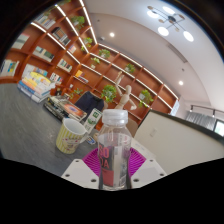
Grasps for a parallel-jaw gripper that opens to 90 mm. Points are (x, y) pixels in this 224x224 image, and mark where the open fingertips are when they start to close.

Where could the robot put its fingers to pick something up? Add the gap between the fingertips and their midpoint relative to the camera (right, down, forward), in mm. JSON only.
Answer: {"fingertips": [[59, 125], [83, 139]], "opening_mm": 90, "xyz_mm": [-131, 68, 250]}

